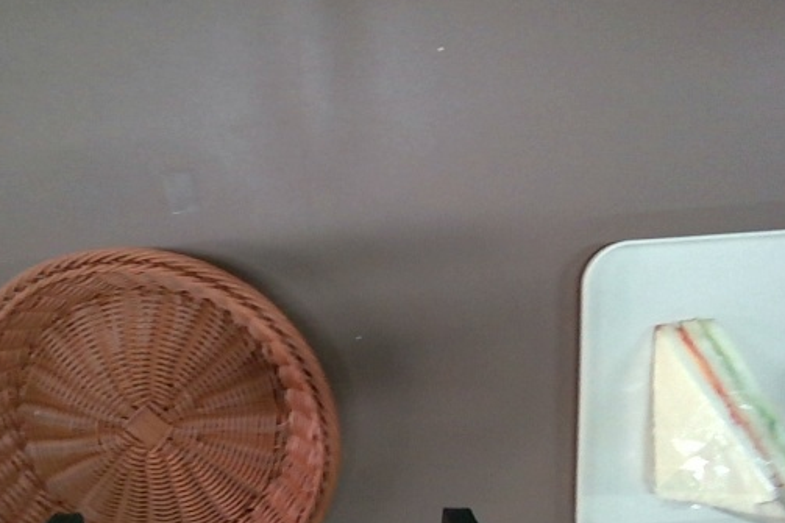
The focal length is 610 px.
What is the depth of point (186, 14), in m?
0.434
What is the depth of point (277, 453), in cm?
48.6
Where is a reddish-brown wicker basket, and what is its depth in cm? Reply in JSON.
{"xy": [136, 428], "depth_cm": 48.6}
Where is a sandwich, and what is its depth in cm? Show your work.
Position in the image: (721, 422)
Edge pixels: (724, 333), (724, 511)
Apparent size = 511 - 333 = 178 px
True size ~ 14.6 cm
Distance = focal length * true size / apparent size = 610 * 14.6 / 178 = 50.0 cm
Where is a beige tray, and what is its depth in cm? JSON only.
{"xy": [610, 381], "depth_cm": 48.2}
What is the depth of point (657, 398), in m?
0.485
